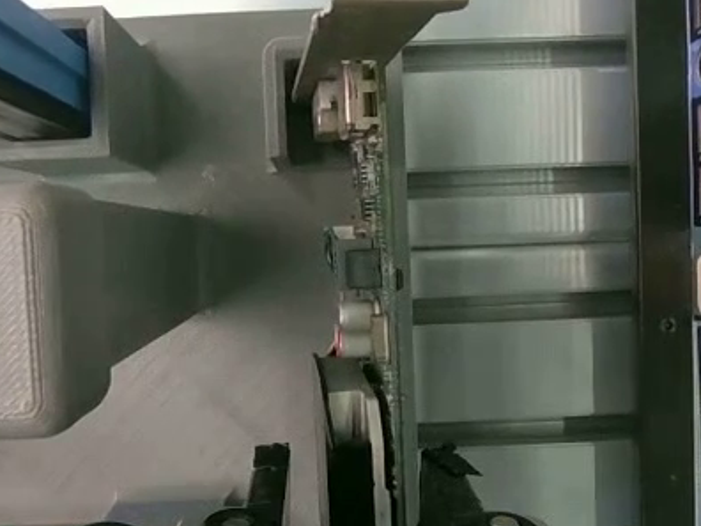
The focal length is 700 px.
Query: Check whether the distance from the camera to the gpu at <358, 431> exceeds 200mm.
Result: No
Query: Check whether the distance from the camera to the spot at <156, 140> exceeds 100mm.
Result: Yes
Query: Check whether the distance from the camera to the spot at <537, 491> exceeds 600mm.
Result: No
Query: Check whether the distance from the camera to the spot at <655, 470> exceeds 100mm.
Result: Yes
